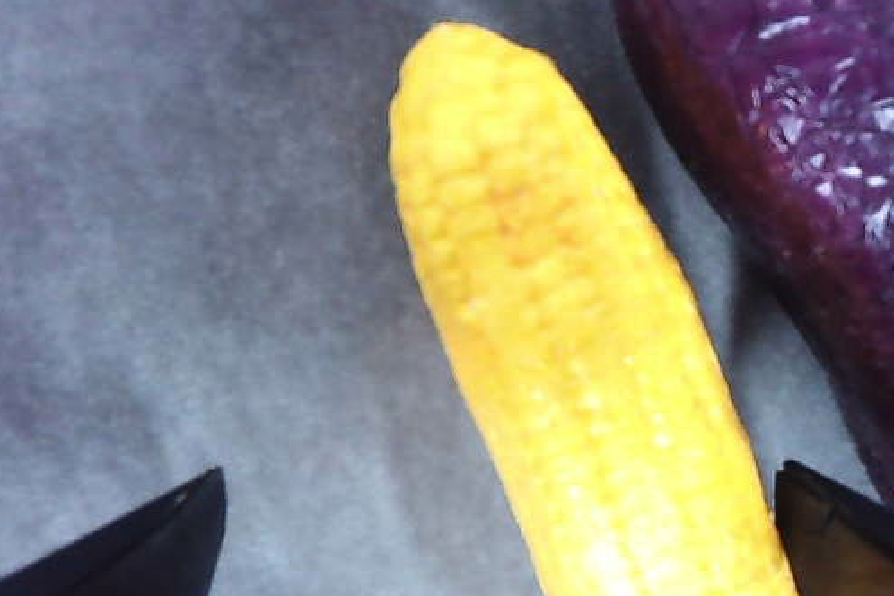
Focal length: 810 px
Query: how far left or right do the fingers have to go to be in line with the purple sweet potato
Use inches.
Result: 1.9 in right
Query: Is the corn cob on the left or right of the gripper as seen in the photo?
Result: Right
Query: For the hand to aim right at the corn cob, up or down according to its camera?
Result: Up
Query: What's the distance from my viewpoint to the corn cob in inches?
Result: About 4.4 in
